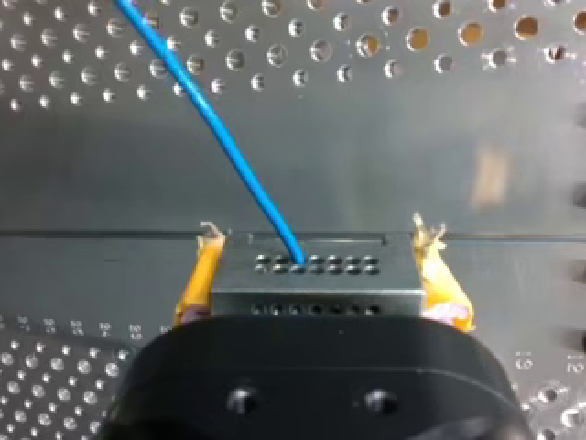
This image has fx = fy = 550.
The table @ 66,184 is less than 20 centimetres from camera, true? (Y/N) N
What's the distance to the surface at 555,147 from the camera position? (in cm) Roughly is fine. 21 centimetres
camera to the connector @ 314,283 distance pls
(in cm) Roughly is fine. 11 centimetres
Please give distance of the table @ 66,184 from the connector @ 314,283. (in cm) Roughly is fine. 23 centimetres
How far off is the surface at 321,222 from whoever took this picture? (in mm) 249 millimetres
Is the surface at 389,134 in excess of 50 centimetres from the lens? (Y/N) N
